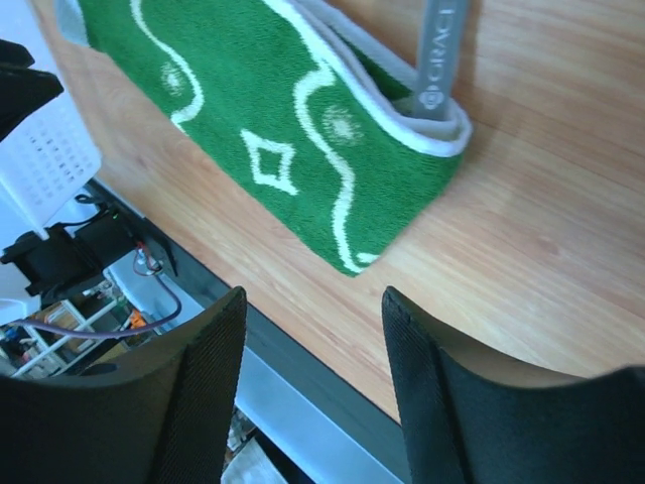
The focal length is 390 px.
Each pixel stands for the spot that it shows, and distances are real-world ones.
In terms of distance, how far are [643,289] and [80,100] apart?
1.587 feet

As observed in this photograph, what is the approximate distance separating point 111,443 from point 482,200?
148mm

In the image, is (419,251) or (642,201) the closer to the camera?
(642,201)

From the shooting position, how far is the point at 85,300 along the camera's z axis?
4464mm

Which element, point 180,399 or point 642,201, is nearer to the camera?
point 180,399

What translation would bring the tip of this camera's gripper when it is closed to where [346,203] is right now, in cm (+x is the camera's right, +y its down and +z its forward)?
(1.5, -3.8, 3.9)

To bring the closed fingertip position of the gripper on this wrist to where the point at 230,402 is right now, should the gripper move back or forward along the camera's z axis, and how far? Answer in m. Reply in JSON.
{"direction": "back", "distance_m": 0.030}

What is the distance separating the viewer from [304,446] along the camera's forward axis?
2.173 ft

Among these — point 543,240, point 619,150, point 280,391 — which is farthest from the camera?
point 280,391

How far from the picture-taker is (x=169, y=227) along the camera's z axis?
461mm

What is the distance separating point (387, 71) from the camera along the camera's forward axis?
0.14 meters

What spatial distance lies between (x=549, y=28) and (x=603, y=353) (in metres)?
0.13

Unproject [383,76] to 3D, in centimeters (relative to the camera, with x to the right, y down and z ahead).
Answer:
(2.4, -6.0, 14.3)

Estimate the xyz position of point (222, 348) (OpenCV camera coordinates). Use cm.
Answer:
(-2.6, 3.0, 10.8)

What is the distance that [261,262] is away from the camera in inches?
13.50

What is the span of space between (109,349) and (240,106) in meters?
5.35

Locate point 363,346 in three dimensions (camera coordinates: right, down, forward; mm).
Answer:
(36, 84, 309)

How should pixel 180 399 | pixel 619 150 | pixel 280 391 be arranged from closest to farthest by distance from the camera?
pixel 180 399 → pixel 619 150 → pixel 280 391

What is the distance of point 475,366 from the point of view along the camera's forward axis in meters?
0.07

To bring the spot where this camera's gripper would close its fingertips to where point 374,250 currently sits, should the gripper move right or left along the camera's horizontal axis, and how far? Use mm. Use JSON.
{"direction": "right", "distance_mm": 29}

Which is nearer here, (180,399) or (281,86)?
(180,399)

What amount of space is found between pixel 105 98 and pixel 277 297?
0.24 meters

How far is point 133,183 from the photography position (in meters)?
0.46

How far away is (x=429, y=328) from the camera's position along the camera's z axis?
99 mm

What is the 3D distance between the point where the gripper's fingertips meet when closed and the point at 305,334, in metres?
0.24

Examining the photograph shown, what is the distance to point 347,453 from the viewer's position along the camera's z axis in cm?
51.2

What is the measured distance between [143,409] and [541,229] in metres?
0.15
